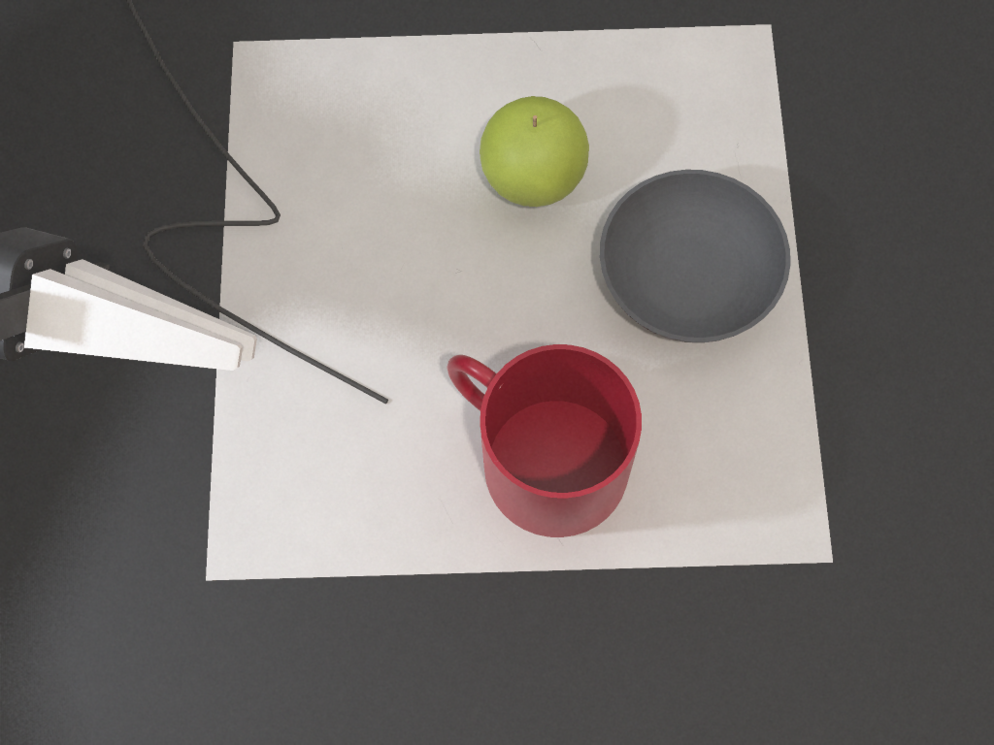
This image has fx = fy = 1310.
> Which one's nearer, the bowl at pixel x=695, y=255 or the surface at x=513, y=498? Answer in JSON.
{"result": "surface at x=513, y=498"}
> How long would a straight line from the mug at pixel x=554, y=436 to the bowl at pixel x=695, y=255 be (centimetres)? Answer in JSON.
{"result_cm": 15.6}
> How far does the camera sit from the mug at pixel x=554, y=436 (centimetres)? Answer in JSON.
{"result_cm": 82.3}
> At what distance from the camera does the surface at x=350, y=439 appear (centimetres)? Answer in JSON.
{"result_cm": 82.8}
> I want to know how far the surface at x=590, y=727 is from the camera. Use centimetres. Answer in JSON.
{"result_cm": 76.6}
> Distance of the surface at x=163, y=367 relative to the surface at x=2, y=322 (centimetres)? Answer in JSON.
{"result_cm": 27.1}
